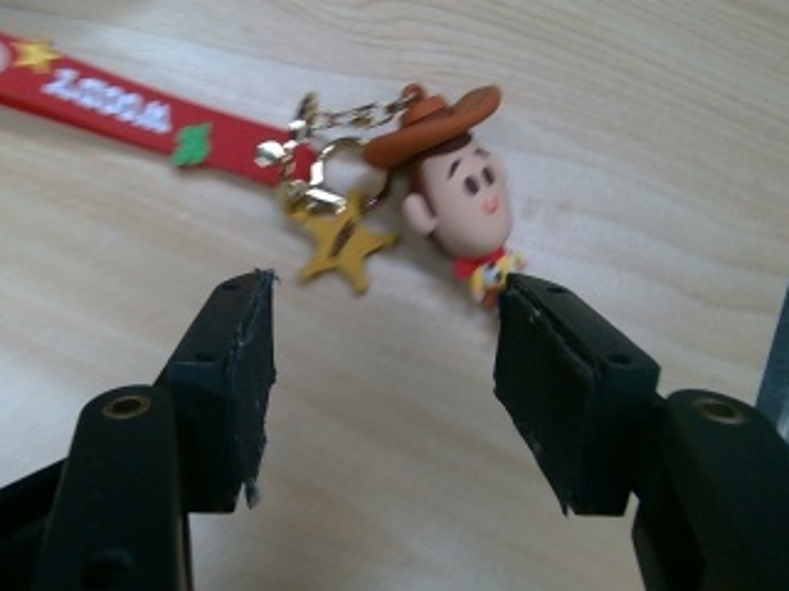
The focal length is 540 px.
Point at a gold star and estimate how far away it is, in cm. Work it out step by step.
Location: (343, 240)
Edge pixels: (336, 216), (361, 291)
Size in the image = √((361 − 336)² + (291 − 216)²) = 79 px
Actual size ≈ 2.3 cm
Distance from the camera = focal length × actual size ÷ size in the image = 540 × 2.3 ÷ 79 = 15.7 cm
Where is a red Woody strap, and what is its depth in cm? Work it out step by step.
Location: (11, 70)
Edge pixels: (94, 131), (114, 75)
Size in the image = √((114 − 94)² + (131 − 75)²) = 59 px
Actual size ≈ 1.7 cm
Distance from the camera = focal length × actual size ÷ size in the image = 540 × 1.7 ÷ 59 = 15.6 cm
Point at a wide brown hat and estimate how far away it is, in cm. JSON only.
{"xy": [435, 121], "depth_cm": 13.4}
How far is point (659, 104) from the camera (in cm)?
17.7
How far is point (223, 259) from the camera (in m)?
0.16
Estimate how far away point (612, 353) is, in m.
0.07
